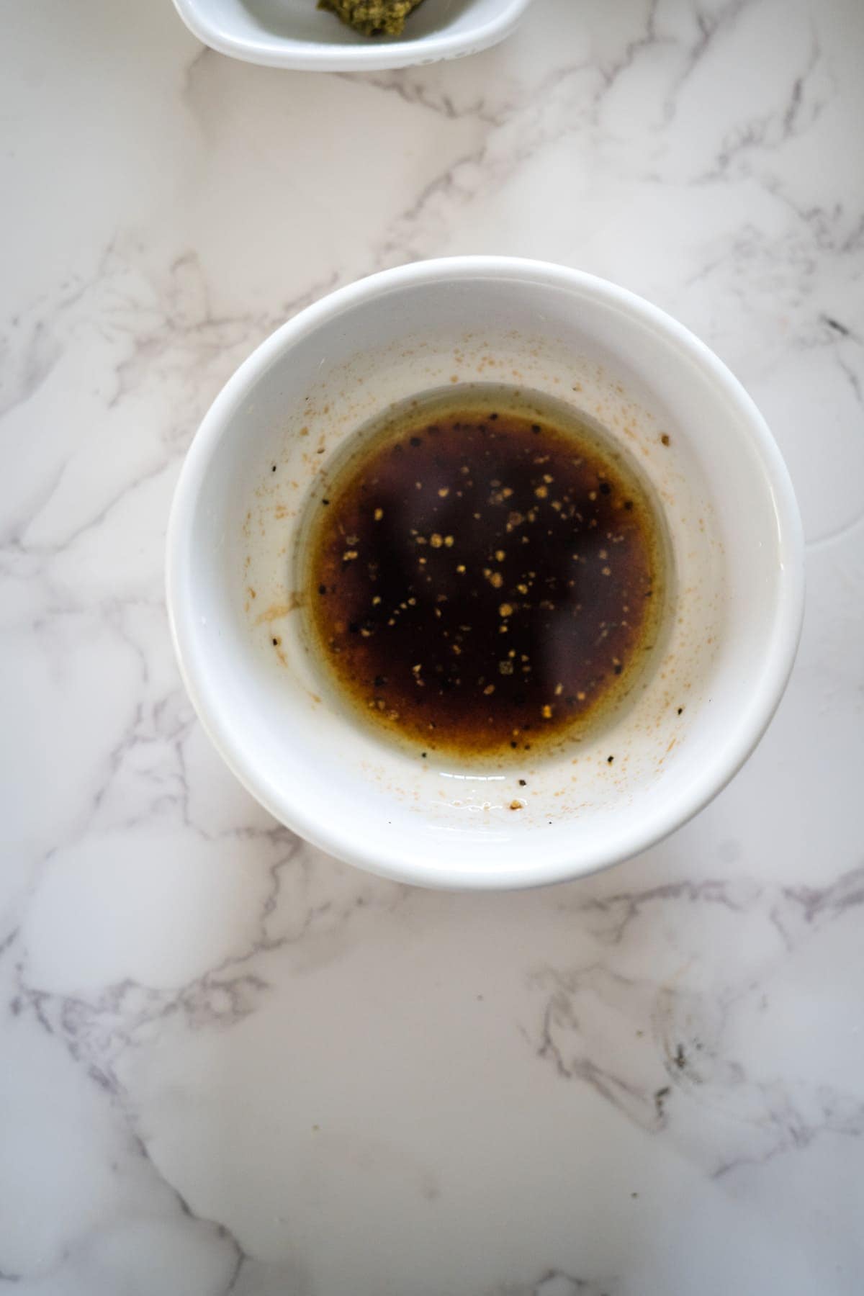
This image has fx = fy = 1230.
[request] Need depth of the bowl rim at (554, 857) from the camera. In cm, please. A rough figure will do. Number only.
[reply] 21
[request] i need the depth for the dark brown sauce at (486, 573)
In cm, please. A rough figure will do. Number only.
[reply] 25
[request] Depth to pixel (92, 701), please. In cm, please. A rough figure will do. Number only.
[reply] 25
